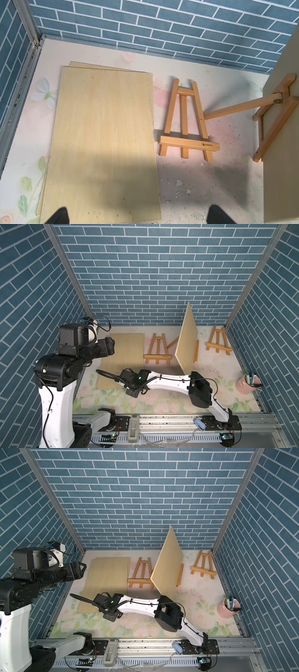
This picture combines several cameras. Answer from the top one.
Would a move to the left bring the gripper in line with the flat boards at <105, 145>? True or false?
true
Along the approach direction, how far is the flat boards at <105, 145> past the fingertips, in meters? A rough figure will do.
0.36
